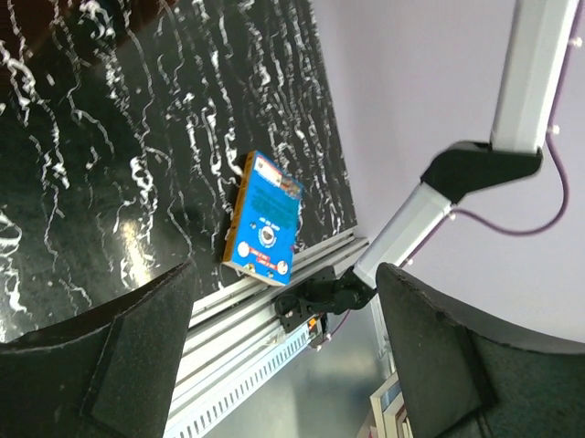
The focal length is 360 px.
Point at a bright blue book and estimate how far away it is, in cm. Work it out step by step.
Pixel: (265, 219)
Opposite edges: (254, 277), (275, 164)
Size in the image = √((275 − 254)² + (277 − 164)²) = 115 px
True size ≈ 20.1 cm
Distance = focal length × true size / size in the image = 360 × 20.1 / 115 = 62.9 cm
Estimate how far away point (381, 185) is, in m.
0.891
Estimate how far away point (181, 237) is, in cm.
48.2
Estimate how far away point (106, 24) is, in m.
0.433
